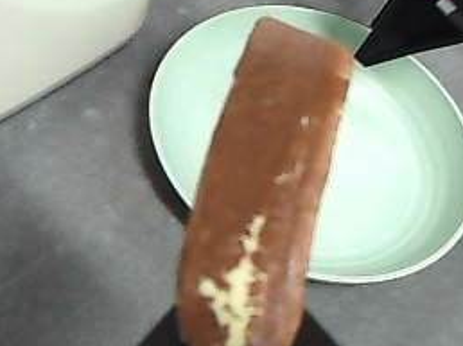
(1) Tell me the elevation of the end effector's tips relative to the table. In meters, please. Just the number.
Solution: 0.269
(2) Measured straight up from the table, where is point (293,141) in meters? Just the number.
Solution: 0.305
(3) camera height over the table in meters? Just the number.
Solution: 0.380
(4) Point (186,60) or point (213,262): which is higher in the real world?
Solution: point (213,262)
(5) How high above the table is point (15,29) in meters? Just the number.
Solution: 0.087
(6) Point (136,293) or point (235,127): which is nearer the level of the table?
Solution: point (136,293)
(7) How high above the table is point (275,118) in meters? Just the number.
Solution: 0.305
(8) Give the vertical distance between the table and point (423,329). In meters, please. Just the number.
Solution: 0.000
